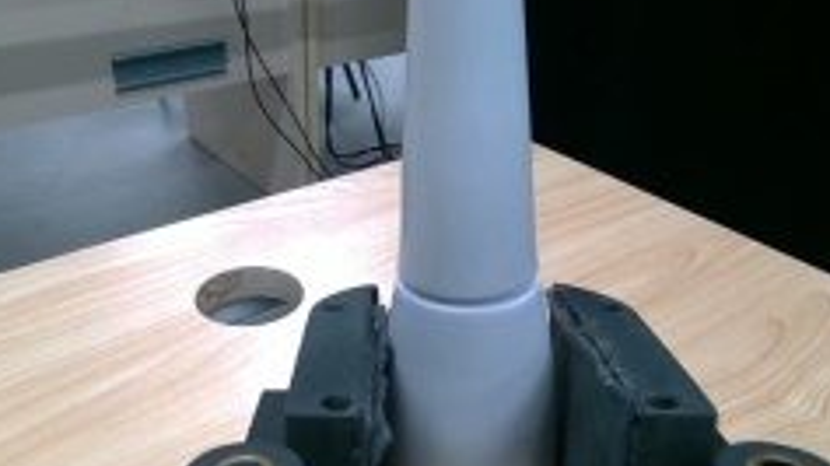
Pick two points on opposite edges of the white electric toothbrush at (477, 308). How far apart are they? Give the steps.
Actual size ≈ 1.8 cm
Edge pixels: (393, 308), (541, 308)
Size in pixels = 541 - 393 = 148 px
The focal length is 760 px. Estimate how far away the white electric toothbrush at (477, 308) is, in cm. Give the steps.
Distance from the camera = focal length · actual size / size in pixels = 760 · 1.8 / 148 = 9.2 cm
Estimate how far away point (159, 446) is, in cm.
26.7
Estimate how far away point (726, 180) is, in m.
1.15
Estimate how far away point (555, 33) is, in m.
1.32
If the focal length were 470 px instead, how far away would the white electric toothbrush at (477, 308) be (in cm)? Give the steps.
Distance from the camera = focal length · actual size / size in pixels = 470 · 1.8 / 148 = 5.7 cm
